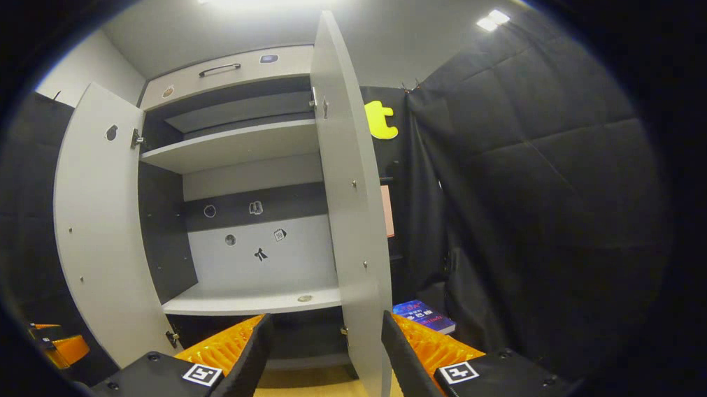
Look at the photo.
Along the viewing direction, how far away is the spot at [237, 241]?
The distance between the lens and the spot at [237, 241] is 67.4 cm.
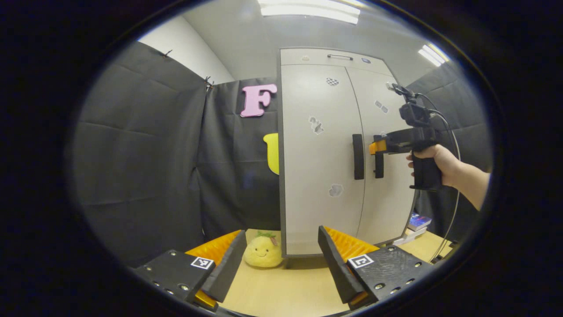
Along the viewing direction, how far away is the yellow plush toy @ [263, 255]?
The distance between the lens and the yellow plush toy @ [263, 255] is 44.5 cm.
